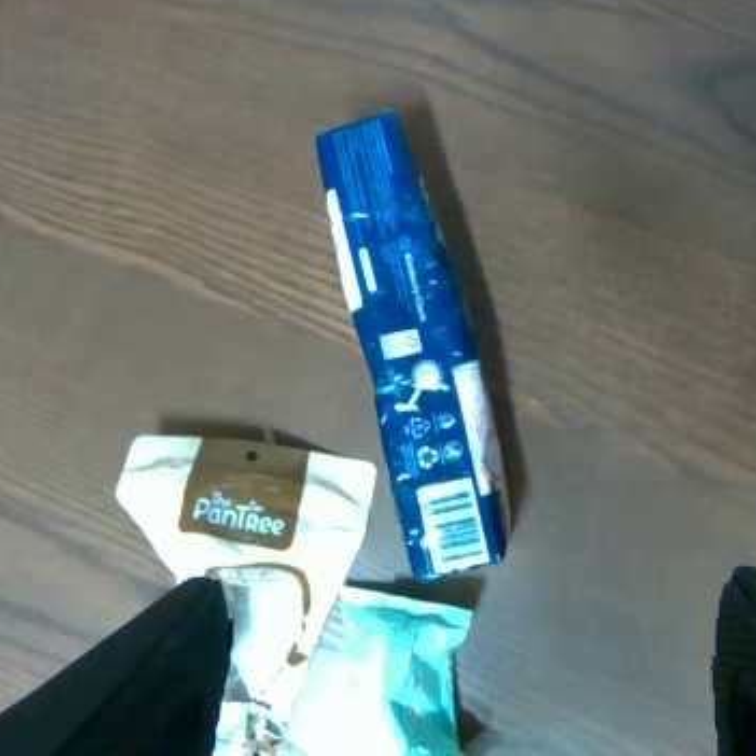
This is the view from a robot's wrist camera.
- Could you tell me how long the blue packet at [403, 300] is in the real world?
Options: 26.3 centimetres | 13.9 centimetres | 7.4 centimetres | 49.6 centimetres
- 26.3 centimetres
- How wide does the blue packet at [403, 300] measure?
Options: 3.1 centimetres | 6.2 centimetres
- 6.2 centimetres
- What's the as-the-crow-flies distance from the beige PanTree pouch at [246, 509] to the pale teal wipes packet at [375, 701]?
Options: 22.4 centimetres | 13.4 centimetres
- 13.4 centimetres
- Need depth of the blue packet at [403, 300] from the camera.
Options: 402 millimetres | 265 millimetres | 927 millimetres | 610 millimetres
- 402 millimetres
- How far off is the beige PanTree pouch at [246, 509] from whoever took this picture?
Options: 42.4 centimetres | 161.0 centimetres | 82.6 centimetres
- 42.4 centimetres
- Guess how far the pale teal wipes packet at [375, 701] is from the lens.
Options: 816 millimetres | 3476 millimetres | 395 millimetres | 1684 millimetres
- 395 millimetres
